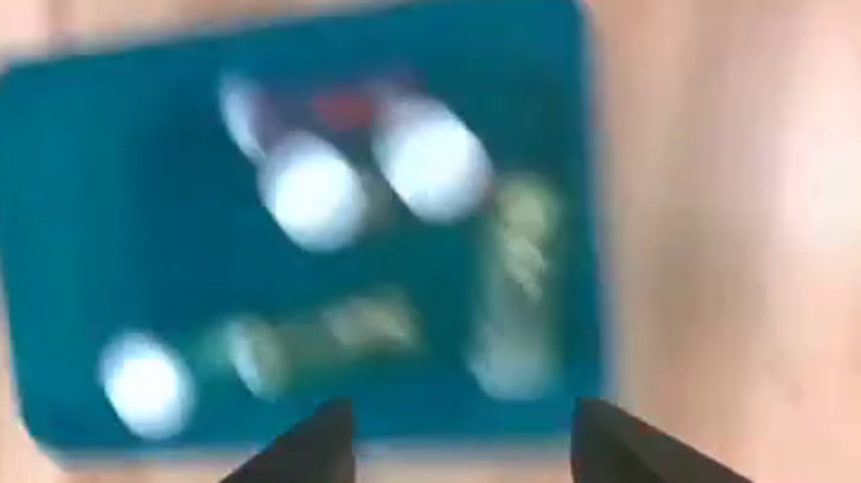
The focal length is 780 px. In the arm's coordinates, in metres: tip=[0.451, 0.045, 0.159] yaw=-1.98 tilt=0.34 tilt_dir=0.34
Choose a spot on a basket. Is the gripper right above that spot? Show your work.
Basket: at (60, 270)
Where the gripper would land: (533, 301)
Offset right in the picture: about -0.177 m
Offset up in the picture: about 0.007 m
Picture right, in the arm's axes = (cos(yaw), sin(yaw)) = (cos(-1.98), sin(-1.98)) = (-0.398, -0.917)
Picture up, in the arm's axes = (-sin(yaw), cos(yaw)) = (0.917, -0.398)
Move = offset right * picture right + offset up * picture up = -0.177 * (-0.398, -0.917) + 0.007 * (0.917, -0.398) = (0.077, 0.160) m
New position = tip + move = (0.451, 0.045) + (0.077, 0.160) = (0.528, 0.205) m
Distance to move = sqrt(0.077^2 + 0.160^2) = 0.178 m
Lined up (within 0.02 m)? 0.178 >= 0.02, so no
